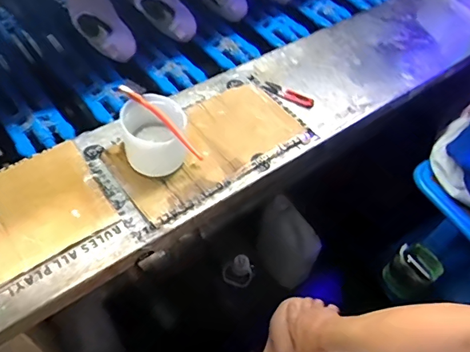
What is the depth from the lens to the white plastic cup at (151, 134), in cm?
68.1
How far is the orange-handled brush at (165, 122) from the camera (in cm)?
65.1
